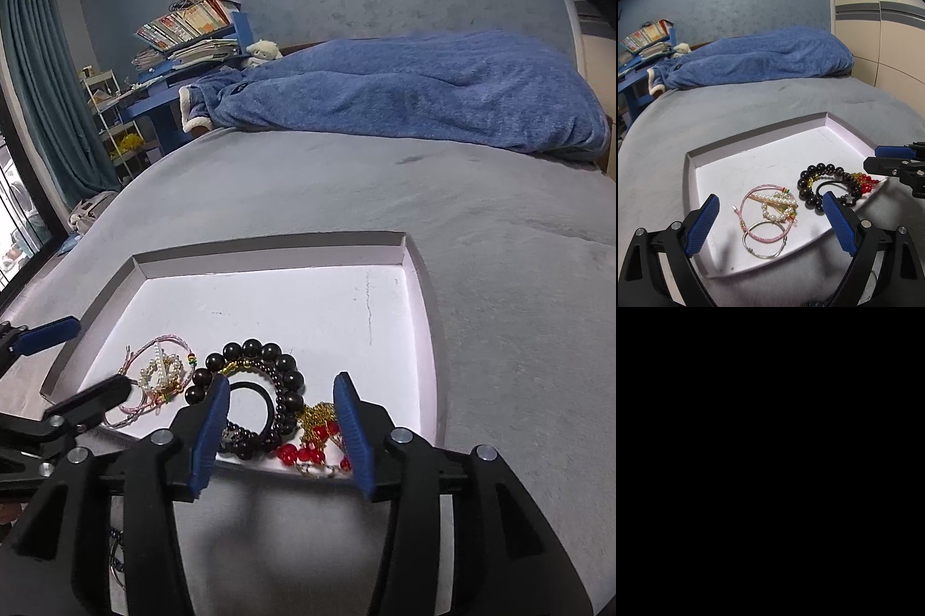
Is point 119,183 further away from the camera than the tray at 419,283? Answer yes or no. yes
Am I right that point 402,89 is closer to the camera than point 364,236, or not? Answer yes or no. no
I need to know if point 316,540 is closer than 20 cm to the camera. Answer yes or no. yes
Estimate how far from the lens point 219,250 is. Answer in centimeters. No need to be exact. 27 cm
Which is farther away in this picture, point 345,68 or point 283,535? point 345,68
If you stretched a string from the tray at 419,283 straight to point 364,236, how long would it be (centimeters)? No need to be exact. 7 cm
